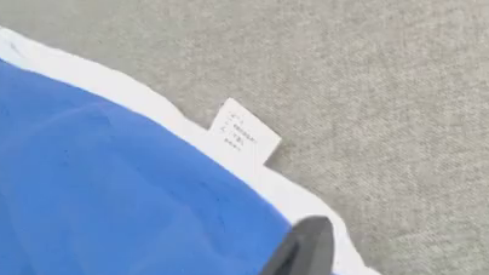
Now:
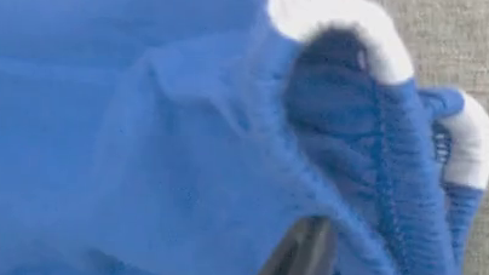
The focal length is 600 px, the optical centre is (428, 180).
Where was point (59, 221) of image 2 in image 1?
out of view
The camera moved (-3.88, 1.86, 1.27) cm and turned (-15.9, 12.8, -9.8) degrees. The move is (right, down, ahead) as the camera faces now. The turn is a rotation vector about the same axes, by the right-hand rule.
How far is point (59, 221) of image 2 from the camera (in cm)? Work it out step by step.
Match in image 1: out of view, so can't triangulate
Depth by eye ≈ 12.5 cm
